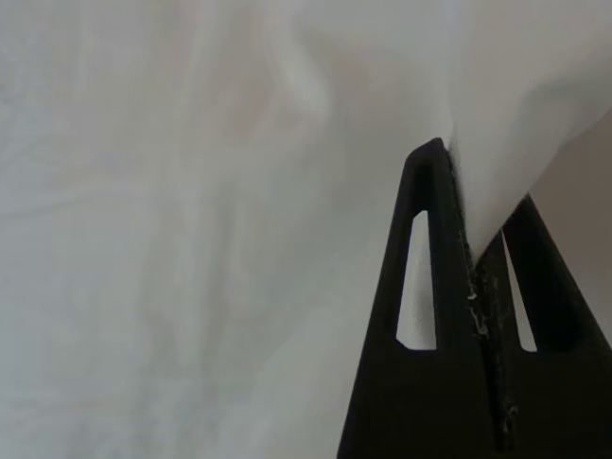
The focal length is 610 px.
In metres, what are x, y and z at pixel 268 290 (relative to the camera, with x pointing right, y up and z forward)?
(-0.009, -0.016, 0.166)

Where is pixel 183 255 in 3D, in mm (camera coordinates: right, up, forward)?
(-33, -7, 179)

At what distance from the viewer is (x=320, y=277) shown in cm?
16.2

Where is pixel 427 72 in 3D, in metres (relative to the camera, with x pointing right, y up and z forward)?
(0.029, 0.038, 0.142)

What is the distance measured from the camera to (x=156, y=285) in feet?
0.609

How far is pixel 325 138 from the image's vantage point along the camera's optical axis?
5.96 inches

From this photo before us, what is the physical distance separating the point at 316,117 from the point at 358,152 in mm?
14

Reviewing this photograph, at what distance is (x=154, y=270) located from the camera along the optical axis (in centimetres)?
18.6

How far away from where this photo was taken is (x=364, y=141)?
14.8 cm

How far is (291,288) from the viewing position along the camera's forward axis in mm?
164

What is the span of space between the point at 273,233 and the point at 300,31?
5.2 cm

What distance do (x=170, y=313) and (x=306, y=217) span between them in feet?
0.172

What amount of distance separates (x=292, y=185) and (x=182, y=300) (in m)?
0.048

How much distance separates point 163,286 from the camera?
184 millimetres

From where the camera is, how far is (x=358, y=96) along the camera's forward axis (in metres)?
0.147

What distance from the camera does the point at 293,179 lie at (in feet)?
0.515
